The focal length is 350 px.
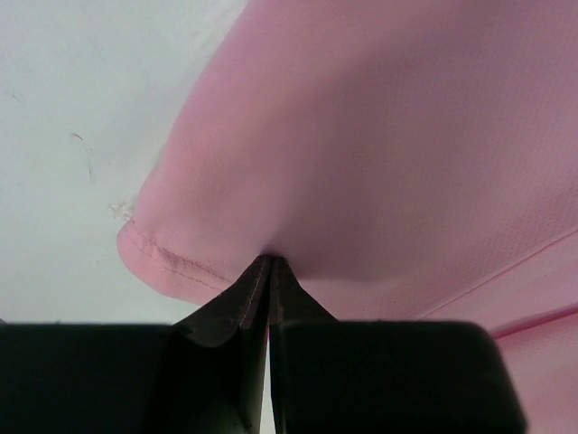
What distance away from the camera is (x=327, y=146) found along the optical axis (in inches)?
4.66

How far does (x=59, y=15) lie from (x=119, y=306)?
0.486 ft

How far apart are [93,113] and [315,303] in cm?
10.7

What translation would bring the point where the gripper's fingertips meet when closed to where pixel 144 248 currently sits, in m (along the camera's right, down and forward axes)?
(-0.059, -0.005, 0.013)

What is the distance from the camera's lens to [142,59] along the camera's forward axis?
0.369 feet

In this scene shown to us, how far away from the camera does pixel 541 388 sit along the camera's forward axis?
15.9 cm

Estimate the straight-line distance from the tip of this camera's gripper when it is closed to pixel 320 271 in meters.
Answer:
0.021

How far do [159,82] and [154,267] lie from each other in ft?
0.280

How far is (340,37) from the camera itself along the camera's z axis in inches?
3.86

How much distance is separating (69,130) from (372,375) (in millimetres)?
150

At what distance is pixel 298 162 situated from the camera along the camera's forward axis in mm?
123

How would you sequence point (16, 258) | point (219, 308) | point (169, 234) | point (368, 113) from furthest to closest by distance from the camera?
point (16, 258) → point (169, 234) → point (368, 113) → point (219, 308)

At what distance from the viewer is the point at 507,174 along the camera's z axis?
0.366 ft

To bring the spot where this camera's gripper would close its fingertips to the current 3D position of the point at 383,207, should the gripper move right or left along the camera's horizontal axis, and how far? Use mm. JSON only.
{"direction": "right", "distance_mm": 41}

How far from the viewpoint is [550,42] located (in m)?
0.090

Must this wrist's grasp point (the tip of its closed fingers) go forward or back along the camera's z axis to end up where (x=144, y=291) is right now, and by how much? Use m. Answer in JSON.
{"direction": "forward", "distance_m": 0.038}

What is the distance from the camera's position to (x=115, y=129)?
0.431 ft

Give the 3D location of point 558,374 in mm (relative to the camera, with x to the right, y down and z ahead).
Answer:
(119, 66, 152)

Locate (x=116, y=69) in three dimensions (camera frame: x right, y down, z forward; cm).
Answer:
(-5.7, -5.1, 11.7)

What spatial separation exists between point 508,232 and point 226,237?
0.105m

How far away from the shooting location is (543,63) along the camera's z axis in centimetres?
9.3

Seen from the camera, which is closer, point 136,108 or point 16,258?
point 136,108

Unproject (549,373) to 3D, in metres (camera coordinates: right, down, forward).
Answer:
(0.116, 0.066, 0.153)

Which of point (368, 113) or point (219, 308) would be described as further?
point (368, 113)

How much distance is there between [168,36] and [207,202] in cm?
5.9

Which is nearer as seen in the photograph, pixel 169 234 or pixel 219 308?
pixel 219 308

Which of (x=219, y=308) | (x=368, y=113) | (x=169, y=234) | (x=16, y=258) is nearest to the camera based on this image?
(x=219, y=308)
